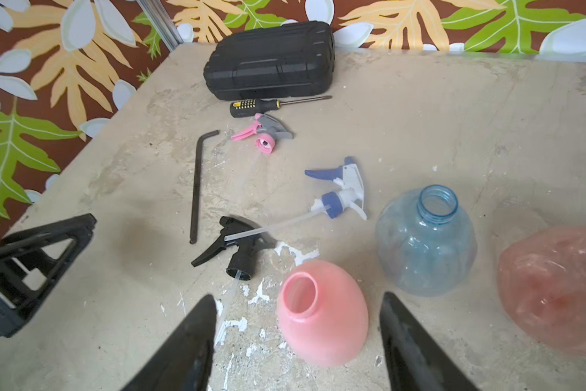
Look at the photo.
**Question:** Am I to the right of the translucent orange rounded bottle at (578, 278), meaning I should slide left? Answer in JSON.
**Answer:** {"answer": false}

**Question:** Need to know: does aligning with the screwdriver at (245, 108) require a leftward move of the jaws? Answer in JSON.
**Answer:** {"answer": true}

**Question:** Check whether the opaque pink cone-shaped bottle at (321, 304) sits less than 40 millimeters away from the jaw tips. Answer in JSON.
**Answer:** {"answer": false}

